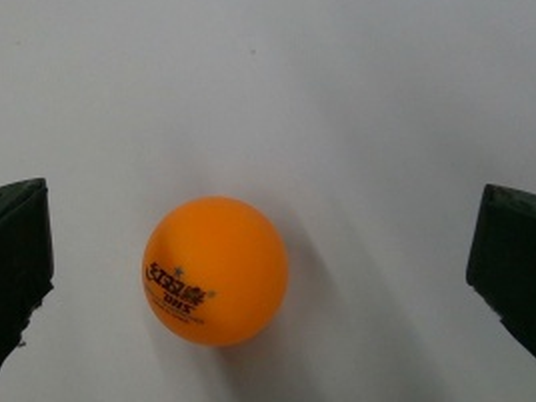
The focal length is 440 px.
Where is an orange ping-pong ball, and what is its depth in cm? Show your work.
Location: (217, 271)
Opposite edges: (215, 197), (215, 345)
Apparent size = 345 - 197 = 148 px
Real size: about 3.8 cm
Distance = focal length * real size / apparent size = 440 * 3.8 / 148 = 11.3 cm
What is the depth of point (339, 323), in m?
0.132
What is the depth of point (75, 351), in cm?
14.0
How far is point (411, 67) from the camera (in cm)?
16.0
